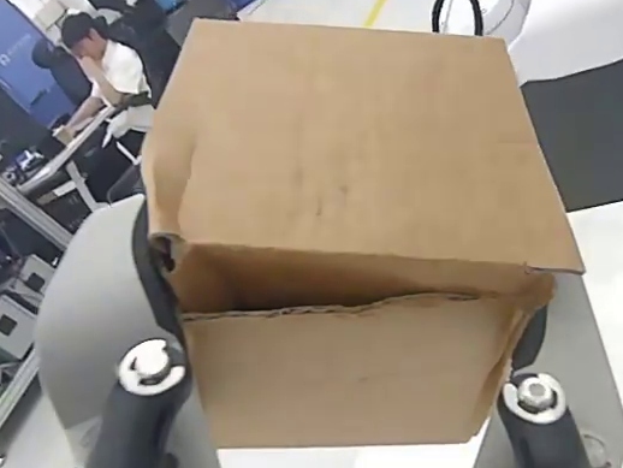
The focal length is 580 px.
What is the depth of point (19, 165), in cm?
316.0
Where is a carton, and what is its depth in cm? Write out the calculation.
Pixel: (351, 189)
Opposite edges: (150, 238), (570, 229)
Span in pixels = sqrt((570 - 150)**2 + (238 - 229)**2) = 420 px
Real span ~ 7.4 cm
Depth = focal length * real span / span in pixels = 580 * 7.4 / 420 = 10.2 cm
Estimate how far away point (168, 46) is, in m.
4.357
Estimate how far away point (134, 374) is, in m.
0.085
